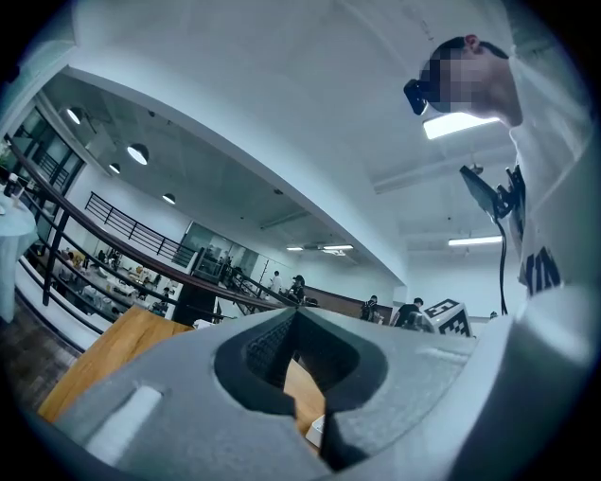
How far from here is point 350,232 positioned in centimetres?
214.9

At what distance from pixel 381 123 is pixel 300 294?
3.863m

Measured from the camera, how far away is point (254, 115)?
4.325ft

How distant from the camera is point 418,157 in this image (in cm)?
188.8

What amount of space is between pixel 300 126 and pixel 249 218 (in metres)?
4.355

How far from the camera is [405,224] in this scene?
339.7 centimetres

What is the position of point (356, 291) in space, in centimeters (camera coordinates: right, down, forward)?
(198.0, 180.0, 473.3)

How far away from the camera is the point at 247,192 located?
13.238 ft

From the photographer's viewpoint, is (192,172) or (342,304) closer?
(192,172)

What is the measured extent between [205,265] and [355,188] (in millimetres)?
5751

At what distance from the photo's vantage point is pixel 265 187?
3634 mm

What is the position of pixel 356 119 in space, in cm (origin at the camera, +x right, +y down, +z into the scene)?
(88.0, -189.4, 176.0)

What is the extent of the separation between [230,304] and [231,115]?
4.417m

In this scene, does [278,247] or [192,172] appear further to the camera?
[278,247]

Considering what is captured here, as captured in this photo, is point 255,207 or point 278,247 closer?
point 255,207

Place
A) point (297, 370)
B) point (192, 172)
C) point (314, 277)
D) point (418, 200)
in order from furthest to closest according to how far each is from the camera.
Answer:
point (314, 277) → point (192, 172) → point (418, 200) → point (297, 370)

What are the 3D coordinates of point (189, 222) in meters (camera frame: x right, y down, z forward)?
(-4.234, -0.703, 4.638)

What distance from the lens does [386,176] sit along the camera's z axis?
2.513 m

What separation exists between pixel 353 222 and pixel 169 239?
19.709 ft

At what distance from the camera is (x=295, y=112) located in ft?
5.495

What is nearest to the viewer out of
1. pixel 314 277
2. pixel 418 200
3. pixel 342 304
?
pixel 418 200

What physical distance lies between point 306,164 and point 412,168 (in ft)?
6.871

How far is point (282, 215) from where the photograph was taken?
4820mm
